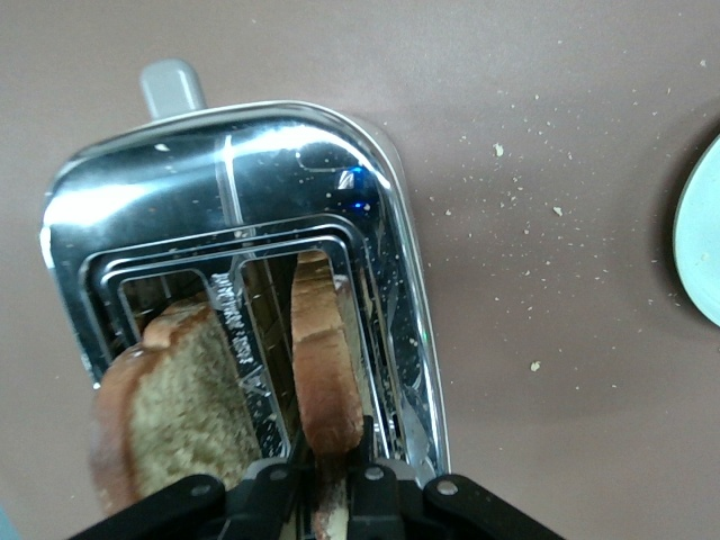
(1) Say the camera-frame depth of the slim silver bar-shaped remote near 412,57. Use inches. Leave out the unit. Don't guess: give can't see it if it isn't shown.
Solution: can't see it
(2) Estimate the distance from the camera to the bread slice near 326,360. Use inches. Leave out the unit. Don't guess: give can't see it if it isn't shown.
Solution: 5.6
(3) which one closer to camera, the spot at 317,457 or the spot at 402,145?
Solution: spot at 317,457
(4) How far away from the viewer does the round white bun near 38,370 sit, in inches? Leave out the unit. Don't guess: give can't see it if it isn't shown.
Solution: can't see it
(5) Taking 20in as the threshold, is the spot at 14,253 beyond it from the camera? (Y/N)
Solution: N
